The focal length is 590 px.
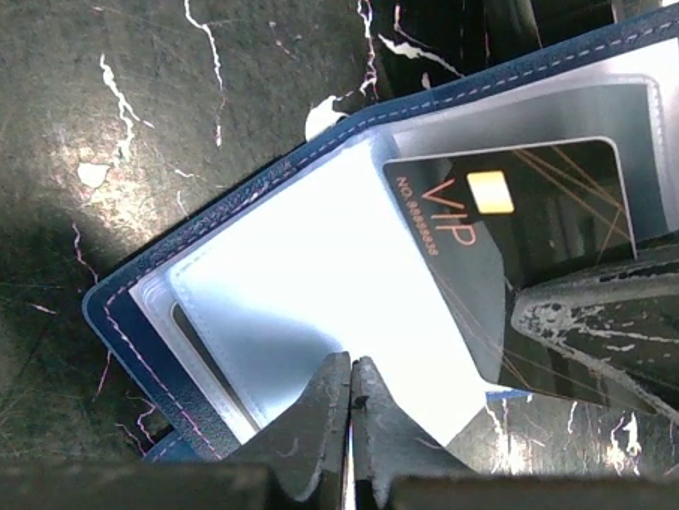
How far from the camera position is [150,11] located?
0.404 feet

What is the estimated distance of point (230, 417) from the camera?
0.457ft

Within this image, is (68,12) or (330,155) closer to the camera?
(68,12)

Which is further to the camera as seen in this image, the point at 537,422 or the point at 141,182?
the point at 537,422

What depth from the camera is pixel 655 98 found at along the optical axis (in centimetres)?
12.3

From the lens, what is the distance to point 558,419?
0.728 feet

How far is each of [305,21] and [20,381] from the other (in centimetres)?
10.2

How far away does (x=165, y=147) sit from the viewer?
12.9 centimetres

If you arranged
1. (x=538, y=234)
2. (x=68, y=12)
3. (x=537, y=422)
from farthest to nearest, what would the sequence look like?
(x=537, y=422) > (x=538, y=234) > (x=68, y=12)

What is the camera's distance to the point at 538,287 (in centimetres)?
14.2

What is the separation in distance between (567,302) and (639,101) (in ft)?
0.149

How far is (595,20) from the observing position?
132mm

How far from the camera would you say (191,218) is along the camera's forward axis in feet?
0.441

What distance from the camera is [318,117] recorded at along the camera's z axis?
14.7 cm

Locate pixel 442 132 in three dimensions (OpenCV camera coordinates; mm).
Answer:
(25, -29, 142)

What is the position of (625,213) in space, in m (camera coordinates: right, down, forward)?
(0.060, -0.009, 0.122)

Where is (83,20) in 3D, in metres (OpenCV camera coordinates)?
(-0.050, -0.045, 0.117)

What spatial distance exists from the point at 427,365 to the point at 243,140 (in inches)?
3.18

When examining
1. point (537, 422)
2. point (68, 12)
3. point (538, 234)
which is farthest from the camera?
point (537, 422)

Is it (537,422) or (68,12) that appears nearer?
(68,12)

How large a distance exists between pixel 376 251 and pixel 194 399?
5.8 centimetres

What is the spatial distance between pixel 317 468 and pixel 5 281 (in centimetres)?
7.9

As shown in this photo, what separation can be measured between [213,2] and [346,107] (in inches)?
1.56
